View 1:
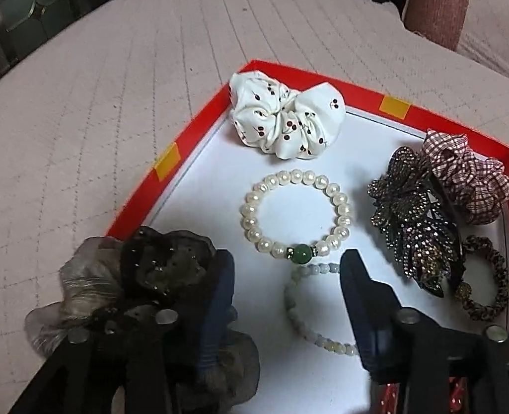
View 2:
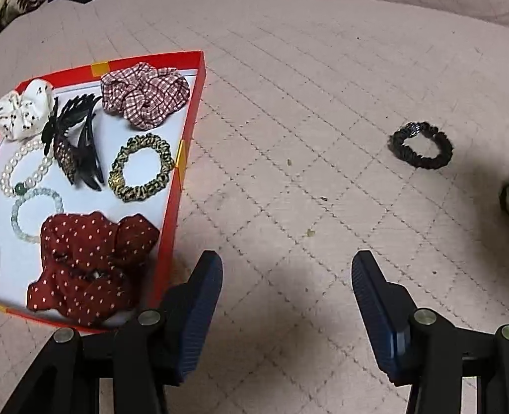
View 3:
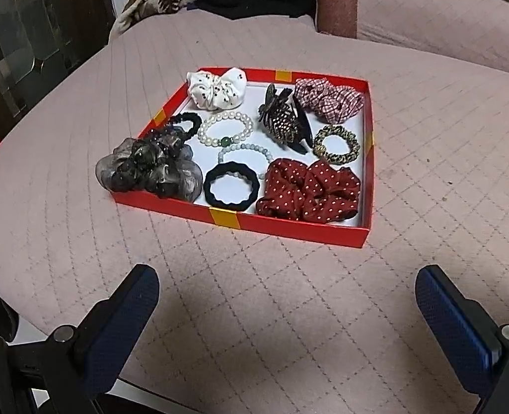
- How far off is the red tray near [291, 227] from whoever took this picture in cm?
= 25.9
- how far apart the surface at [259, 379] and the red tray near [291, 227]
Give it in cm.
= 12.8
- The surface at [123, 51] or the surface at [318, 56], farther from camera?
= surface at [123, 51]
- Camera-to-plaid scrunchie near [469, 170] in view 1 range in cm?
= 18.0
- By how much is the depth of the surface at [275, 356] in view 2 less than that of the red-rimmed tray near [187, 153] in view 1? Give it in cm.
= 4.9
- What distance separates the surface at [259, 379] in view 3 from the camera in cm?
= 20.4
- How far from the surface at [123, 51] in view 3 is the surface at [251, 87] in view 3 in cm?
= 41.4
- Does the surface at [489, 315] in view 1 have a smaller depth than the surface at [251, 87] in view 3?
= yes
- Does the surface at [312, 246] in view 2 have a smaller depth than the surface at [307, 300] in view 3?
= yes
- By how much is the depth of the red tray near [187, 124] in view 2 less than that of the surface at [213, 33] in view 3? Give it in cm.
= 37.3
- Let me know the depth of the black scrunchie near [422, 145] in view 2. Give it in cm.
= 24.0
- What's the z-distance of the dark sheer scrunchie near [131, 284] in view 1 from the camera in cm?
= 11.9
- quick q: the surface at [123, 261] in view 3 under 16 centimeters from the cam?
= no
